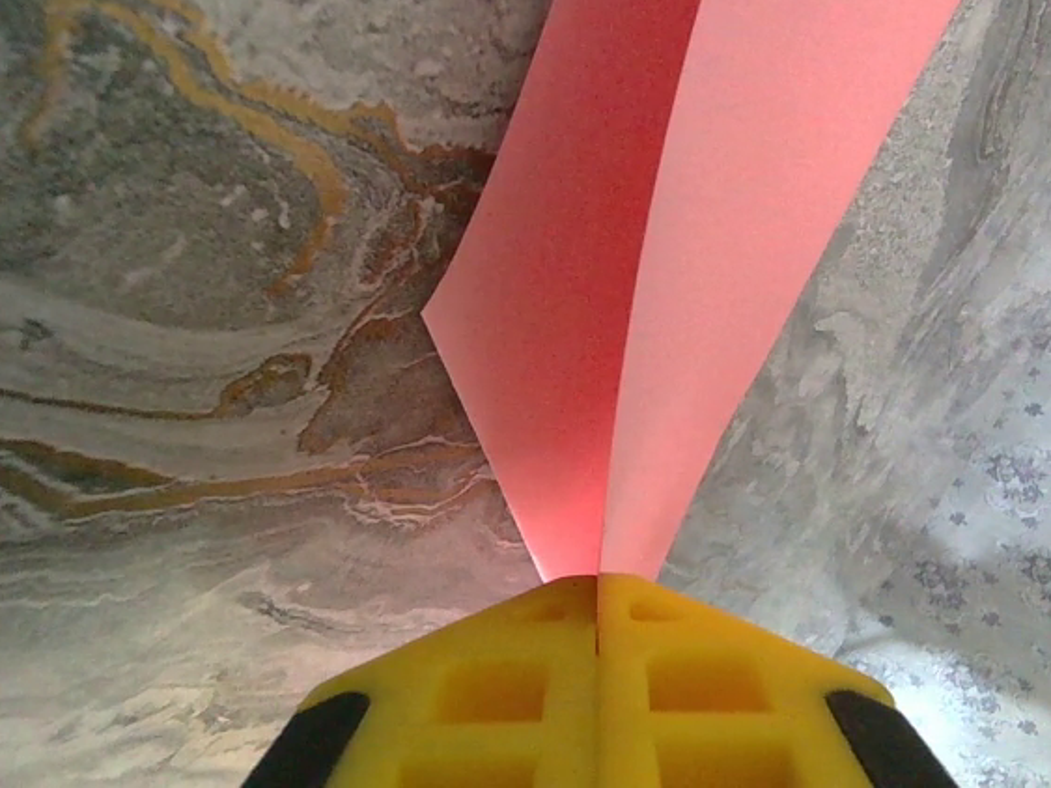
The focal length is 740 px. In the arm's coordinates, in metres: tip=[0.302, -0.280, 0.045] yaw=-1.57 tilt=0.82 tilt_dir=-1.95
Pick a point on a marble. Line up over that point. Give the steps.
Marble: pixel (247, 92)
Where the gripper would land: (451, 484)
Error right in the image: about -0.012 m
Error up in the image: about 0.064 m
Image right, in the arm's axes = (cos(yaw), sin(yaw)) = (cos(-1.57), sin(-1.57)) = (0.001, -1.000)
Image up, in the arm's axes = (-sin(yaw), cos(yaw)) = (1.000, 0.001)
Move = error right * image right + error up * image up = -0.012 * (0.001, -1.000) + 0.064 * (1.000, 0.001) = (0.064, 0.012) m
Goal = tip + move = (0.302, -0.280) + (0.064, 0.012) = (0.366, -0.268) m
Length of the move = sqrt(0.064^2 + 0.012^2) = 0.065 m
Already lined up (within 0.02 m)? 0.065 >= 0.02, so no
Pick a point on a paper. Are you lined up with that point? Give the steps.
Paper: pixel (736, 42)
Where the gripper would land: (451, 484)
Error right in the image: about 0.047 m
Error up in the image: about 0.055 m
Image right, in the arm's axes = (cos(yaw), sin(yaw)) = (cos(-1.57), sin(-1.57)) = (0.001, -1.000)
Image up, in the arm's axes = (-sin(yaw), cos(yaw)) = (1.000, 0.001)
Move = error right * image right + error up * image up = 0.047 * (0.001, -1.000) + 0.055 * (1.000, 0.001) = (0.055, -0.047) m
Goal = tip + move = (0.302, -0.280) + (0.055, -0.047) = (0.357, -0.327) m
Length of the move = sqrt(0.055^2 + (-0.047)^2) = 0.072 m
Lined up (within 0.02 m)? 0.072 >= 0.02, so no
